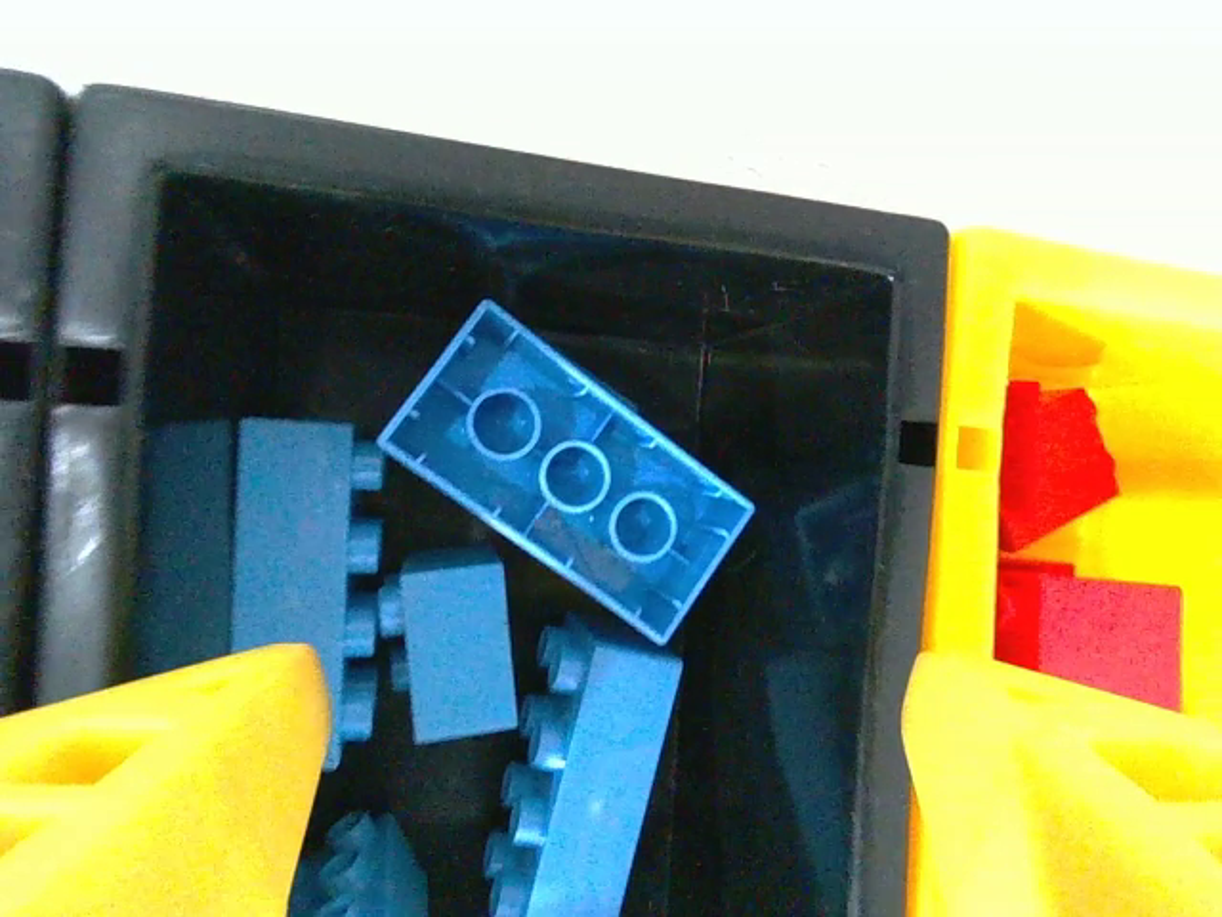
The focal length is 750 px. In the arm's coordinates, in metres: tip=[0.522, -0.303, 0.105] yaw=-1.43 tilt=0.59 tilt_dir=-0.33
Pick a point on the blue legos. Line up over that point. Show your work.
Blue legos: pixel (564, 469)
Spot straight below the gripper: (517, 587)
Offset right in the image: about 0.003 m
Offset up in the image: about 0.027 m
Image right, in the arm's axes = (cos(yaw), sin(yaw)) = (cos(-1.43), sin(-1.43)) = (0.140, -0.990)
Image up, in the arm's axes = (-sin(yaw), cos(yaw)) = (0.990, 0.140)
Move = offset right * image right + offset up * image up = 0.003 * (0.140, -0.990) + 0.027 * (0.990, 0.140) = (0.027, 0.001) m
New position = tip + move = (0.522, -0.303) + (0.027, 0.001) = (0.549, -0.302) m
Length of the move = sqrt(0.027^2 + 0.001^2) = 0.027 m
Lined up already (within 0.02 m)? 0.027 >= 0.02, so no
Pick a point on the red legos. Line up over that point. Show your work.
Red legos: pixel (1058, 459)
Spot straight below the gripper: (517, 587)
Offset right in the image: about 0.139 m
Offset up in the image: about 0.030 m
Image right, in the arm's axes = (cos(yaw), sin(yaw)) = (cos(-1.43), sin(-1.43)) = (0.140, -0.990)
Image up, in the arm's axes = (-sin(yaw), cos(yaw)) = (0.990, 0.140)
Move = offset right * image right + offset up * image up = 0.139 * (0.140, -0.990) + 0.030 * (0.990, 0.140) = (0.049, -0.133) m
New position = tip + move = (0.522, -0.303) + (0.049, -0.133) = (0.571, -0.436) m
Length of the move = sqrt(0.049^2 + (-0.133)^2) = 0.142 m
Lined up already (within 0.02 m)? 0.142 >= 0.02, so no
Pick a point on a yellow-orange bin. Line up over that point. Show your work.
Yellow-orange bin: pixel (976, 344)
Spot straight below the gripper: (517, 587)
Offset right in the image: about 0.060 m
Offset up in the image: about 0.047 m
Image right, in the arm's axes = (cos(yaw), sin(yaw)) = (cos(-1.43), sin(-1.43)) = (0.140, -0.990)
Image up, in the arm's axes = (-sin(yaw), cos(yaw)) = (0.990, 0.140)
Move = offset right * image right + offset up * image up = 0.060 * (0.140, -0.990) + 0.047 * (0.990, 0.140) = (0.055, -0.053) m
New position = tip + move = (0.522, -0.303) + (0.055, -0.053) = (0.577, -0.356) m
Length of the move = sqrt(0.055^2 + (-0.053)^2) = 0.076 m
Lined up already (within 0.02 m)? 0.076 >= 0.02, so no
